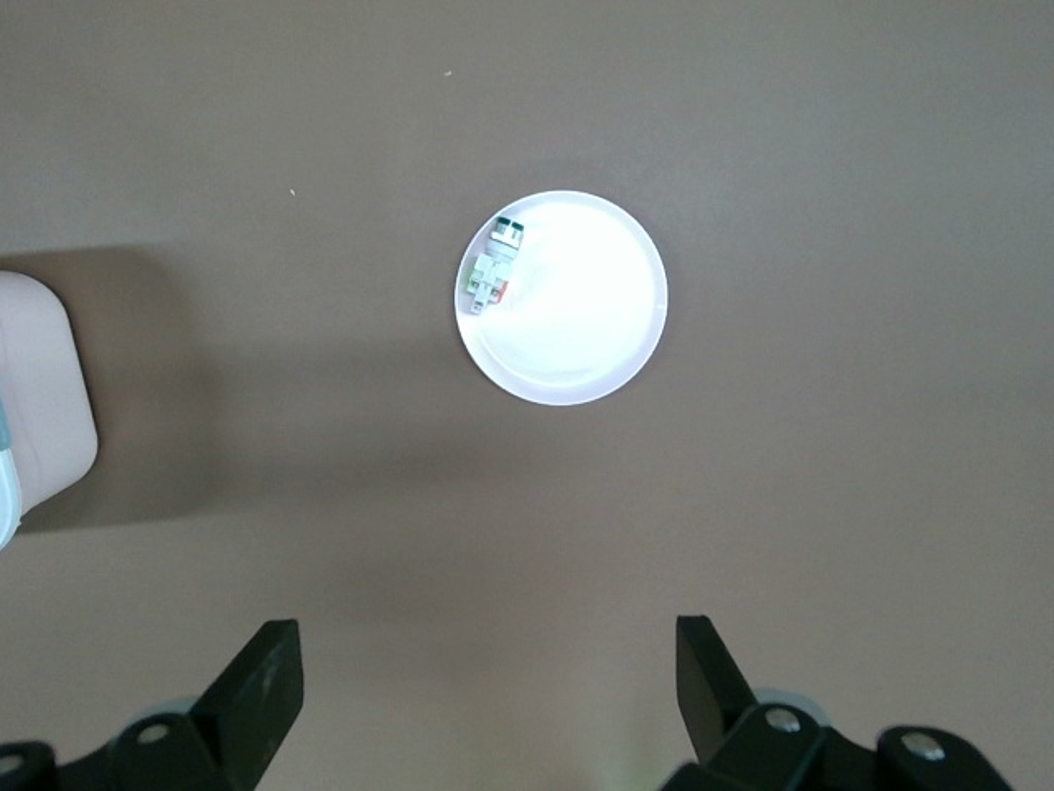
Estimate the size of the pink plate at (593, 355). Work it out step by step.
True size ≈ 18.5 cm
Opposite edges: (560, 191), (560, 406)
Apparent size = 406 − 191 = 215 px
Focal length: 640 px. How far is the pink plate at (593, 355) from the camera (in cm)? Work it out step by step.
Distance from the camera = focal length × true size / apparent size = 640 × 18.5 / 215 = 55.1 cm
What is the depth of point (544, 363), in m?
0.579
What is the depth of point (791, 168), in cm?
54.5
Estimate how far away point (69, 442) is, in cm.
54.0
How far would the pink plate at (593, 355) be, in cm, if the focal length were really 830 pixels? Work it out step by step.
Distance from the camera = focal length × true size / apparent size = 830 × 18.5 / 215 = 71.4 cm
